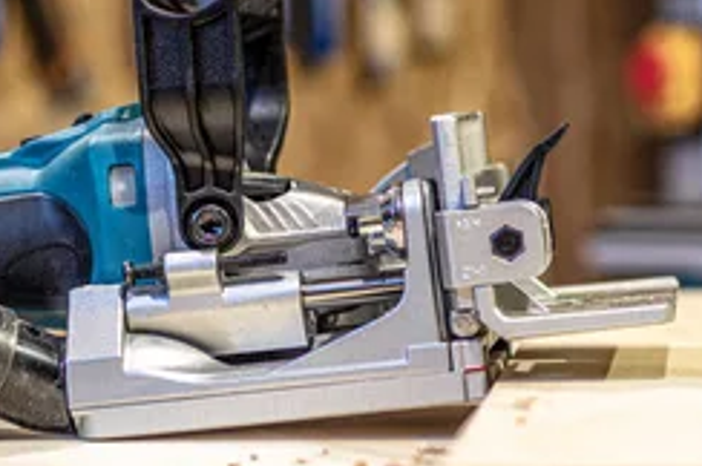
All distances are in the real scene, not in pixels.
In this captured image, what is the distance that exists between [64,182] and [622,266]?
126 cm

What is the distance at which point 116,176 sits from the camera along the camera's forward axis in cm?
151

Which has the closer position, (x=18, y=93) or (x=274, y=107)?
(x=274, y=107)

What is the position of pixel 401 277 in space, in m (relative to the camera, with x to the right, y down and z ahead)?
(0.03, 0.03, 1.40)

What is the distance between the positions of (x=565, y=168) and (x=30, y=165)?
2.51 m

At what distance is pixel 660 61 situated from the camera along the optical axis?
11.0ft

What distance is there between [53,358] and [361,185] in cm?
230

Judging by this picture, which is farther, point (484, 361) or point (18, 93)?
point (18, 93)

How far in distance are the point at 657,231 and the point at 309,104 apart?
1124mm

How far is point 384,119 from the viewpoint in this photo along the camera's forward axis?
3735mm

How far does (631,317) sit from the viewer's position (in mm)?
1431

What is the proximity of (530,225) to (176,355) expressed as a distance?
0.25 meters

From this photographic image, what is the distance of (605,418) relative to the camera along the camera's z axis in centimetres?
119

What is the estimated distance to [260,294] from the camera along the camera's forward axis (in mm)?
1425

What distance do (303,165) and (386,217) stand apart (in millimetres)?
2247

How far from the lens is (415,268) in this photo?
1387mm

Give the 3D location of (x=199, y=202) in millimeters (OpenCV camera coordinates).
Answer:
(-98, -20, 1436)

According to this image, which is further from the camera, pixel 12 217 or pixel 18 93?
pixel 18 93

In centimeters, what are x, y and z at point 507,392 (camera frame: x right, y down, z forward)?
(9, 9, 133)

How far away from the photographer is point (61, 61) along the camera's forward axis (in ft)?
11.0

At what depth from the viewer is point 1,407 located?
1.41m
